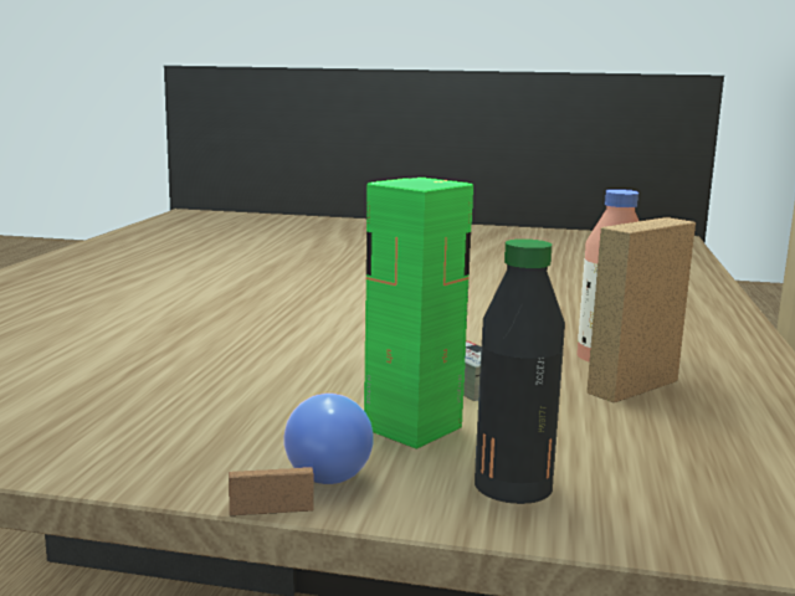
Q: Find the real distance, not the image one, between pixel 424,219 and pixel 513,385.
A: approximately 14 centimeters
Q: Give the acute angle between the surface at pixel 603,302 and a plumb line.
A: approximately 0°
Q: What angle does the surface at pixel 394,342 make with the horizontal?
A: approximately 90°
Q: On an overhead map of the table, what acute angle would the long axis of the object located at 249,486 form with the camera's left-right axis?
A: approximately 10°
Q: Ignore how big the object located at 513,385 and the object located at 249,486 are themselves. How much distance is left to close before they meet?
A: approximately 11 centimeters
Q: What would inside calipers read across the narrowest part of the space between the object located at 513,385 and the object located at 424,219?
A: approximately 6 centimeters
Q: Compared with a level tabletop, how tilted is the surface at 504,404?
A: approximately 90°
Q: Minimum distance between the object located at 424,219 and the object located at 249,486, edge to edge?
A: approximately 11 centimeters
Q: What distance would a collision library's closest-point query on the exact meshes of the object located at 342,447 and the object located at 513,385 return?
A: approximately 7 centimeters
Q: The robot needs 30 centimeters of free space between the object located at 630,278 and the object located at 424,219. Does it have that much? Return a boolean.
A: false
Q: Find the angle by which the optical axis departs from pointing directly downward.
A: approximately 75°
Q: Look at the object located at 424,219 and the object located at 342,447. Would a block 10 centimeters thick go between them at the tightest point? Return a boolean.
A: false
